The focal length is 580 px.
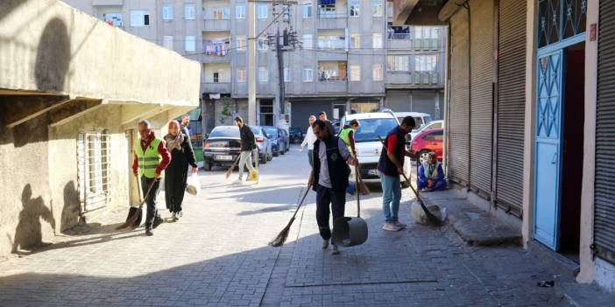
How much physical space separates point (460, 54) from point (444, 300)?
24.3 feet

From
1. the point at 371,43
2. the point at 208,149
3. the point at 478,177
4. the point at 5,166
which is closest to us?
the point at 5,166

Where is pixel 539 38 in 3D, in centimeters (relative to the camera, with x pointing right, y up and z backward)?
(279, 138, -697)

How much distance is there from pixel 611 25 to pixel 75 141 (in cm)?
761

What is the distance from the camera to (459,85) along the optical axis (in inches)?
469

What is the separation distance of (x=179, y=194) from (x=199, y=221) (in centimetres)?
60

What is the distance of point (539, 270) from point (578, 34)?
8.29 feet

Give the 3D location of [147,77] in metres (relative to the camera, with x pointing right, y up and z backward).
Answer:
(-2.85, 1.36, -10.32)

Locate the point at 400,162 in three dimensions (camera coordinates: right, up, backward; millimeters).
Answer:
(1390, -130, -8617)

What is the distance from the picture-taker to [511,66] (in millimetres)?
8227

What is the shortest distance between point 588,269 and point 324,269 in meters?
2.81

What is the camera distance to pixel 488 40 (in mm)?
9539

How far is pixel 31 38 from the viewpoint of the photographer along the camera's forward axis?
626 centimetres

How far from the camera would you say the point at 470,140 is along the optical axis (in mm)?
10844

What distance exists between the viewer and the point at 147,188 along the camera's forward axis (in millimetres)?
9008

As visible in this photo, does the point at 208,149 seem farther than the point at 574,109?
Yes

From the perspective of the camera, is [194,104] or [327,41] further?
[327,41]

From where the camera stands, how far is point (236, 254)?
7703 millimetres

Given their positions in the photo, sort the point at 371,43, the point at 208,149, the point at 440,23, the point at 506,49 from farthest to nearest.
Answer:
the point at 371,43 → the point at 208,149 → the point at 440,23 → the point at 506,49

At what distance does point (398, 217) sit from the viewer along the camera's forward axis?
32.3ft

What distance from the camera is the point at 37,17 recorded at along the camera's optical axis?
6.35 meters

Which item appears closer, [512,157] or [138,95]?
[512,157]

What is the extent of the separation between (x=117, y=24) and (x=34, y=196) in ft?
160
